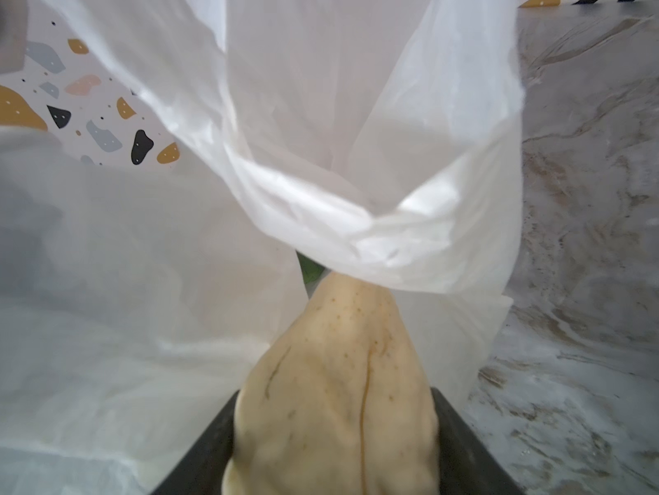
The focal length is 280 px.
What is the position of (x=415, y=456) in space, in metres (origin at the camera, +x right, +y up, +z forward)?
(0.021, -0.048, 0.068)

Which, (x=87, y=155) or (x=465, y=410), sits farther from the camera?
(x=87, y=155)

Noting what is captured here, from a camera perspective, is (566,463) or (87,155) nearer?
(566,463)

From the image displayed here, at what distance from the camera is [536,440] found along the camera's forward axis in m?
0.20

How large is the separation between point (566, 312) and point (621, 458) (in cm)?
8.9

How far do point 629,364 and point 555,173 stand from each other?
0.532 ft

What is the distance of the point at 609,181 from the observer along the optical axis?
9.29 inches

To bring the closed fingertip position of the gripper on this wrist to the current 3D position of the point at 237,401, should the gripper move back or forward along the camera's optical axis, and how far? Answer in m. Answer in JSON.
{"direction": "back", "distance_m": 0.020}

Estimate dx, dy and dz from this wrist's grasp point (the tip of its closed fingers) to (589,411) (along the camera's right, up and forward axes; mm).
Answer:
(181, -58, 95)

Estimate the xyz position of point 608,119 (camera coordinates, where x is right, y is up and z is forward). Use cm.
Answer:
(26.7, 11.5, 25.5)

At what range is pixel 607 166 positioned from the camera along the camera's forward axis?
241 mm

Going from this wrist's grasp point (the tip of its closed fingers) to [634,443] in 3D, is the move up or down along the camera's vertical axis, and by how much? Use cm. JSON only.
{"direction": "down", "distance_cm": 6.8}

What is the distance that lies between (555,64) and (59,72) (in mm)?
614

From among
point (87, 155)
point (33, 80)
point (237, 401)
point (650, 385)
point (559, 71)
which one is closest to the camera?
point (237, 401)

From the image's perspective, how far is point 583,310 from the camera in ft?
0.69

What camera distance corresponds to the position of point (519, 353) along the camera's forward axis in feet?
0.73

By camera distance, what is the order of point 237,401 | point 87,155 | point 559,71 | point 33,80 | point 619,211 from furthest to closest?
point 87,155
point 33,80
point 559,71
point 619,211
point 237,401

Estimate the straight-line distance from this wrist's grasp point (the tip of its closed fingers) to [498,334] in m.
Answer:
0.20

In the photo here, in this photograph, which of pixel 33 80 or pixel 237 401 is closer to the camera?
pixel 237 401

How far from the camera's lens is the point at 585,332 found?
20.7cm

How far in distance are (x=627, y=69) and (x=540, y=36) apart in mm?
111

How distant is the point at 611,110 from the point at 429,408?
34.5 cm

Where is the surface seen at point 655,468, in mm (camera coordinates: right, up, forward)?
(200, -126, 165)

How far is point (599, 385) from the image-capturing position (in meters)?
0.19

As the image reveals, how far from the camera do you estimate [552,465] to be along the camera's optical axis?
189mm

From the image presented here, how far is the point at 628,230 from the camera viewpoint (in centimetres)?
21.6

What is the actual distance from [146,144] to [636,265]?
60.1 centimetres
